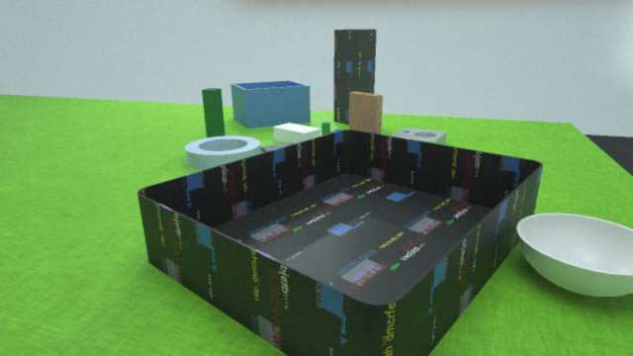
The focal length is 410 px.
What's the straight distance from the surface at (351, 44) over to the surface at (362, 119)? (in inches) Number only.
7.5

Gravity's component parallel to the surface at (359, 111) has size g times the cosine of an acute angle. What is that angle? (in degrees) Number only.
0

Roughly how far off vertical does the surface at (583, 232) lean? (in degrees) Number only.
26

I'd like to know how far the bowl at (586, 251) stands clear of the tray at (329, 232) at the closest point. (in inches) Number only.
0.2

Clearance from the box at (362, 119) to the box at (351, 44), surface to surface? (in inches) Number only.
3.7

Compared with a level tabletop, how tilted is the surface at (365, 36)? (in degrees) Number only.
90

